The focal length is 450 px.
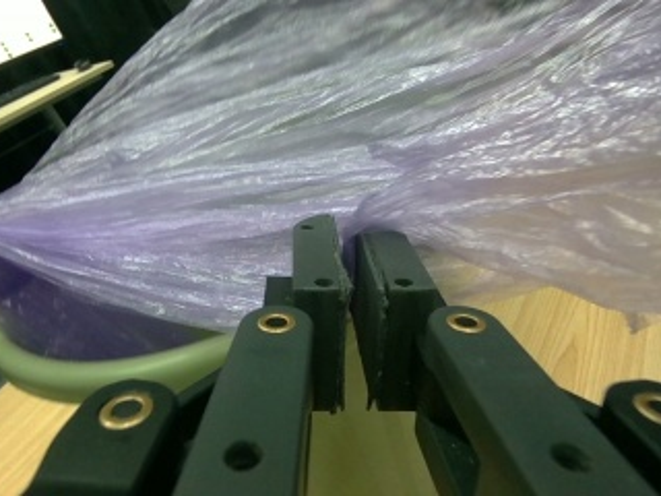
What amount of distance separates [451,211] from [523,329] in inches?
10.27

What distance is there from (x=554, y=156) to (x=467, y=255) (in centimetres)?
3.4

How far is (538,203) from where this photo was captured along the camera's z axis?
0.109 metres

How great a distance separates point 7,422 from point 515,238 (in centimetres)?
47.9

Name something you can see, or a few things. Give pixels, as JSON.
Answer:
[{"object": "bag", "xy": [387, 125]}]

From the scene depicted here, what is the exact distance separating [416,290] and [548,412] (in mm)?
33

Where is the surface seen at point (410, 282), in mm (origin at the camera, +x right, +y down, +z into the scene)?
(15, 6, 85)

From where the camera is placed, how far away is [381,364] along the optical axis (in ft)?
0.278

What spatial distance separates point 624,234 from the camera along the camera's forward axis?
0.109 m

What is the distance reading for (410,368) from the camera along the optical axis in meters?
0.083

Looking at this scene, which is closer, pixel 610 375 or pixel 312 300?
pixel 312 300

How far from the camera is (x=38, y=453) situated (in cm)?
36.0

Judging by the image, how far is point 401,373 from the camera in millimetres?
84

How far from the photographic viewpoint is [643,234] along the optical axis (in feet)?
0.357

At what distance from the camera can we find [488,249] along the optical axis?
107 mm

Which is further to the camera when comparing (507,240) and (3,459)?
(3,459)

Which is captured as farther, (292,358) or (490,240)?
(490,240)

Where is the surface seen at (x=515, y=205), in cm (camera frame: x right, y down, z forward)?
(4.4, -1.0, 10.9)
